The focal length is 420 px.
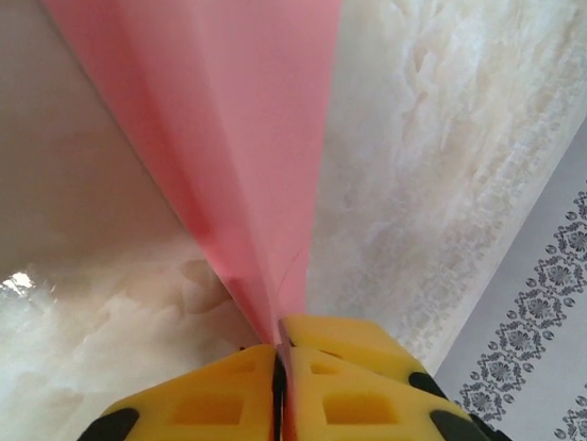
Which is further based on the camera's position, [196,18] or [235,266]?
[235,266]

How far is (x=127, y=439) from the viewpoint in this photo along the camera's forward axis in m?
0.057

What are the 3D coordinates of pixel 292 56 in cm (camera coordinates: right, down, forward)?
(0.0, -4.3, 11.0)

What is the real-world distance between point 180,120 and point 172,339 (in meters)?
0.071

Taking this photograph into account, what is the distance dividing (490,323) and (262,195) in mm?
667

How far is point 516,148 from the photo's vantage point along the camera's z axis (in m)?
0.356

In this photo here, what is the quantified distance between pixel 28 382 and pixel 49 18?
8.0 centimetres

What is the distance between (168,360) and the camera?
0.133 meters

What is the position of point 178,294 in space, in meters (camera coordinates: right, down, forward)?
(-0.034, 0.022, 0.121)

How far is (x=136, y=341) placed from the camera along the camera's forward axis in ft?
0.386

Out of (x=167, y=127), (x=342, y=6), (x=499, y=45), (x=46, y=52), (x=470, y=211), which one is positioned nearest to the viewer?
(x=46, y=52)

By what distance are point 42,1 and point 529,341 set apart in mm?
748

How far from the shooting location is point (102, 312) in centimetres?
10.3

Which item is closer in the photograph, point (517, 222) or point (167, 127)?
point (167, 127)

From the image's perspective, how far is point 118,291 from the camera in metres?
0.104

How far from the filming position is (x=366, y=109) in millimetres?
150

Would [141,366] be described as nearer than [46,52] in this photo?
No

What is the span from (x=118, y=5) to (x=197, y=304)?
87 millimetres

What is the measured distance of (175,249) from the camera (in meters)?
0.112

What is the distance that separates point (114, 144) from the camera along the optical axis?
8.5 cm

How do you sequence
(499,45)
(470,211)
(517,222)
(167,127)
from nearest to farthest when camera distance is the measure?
(167,127) < (499,45) < (470,211) < (517,222)

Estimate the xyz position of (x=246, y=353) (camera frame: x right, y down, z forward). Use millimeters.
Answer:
(-10, 27, 85)
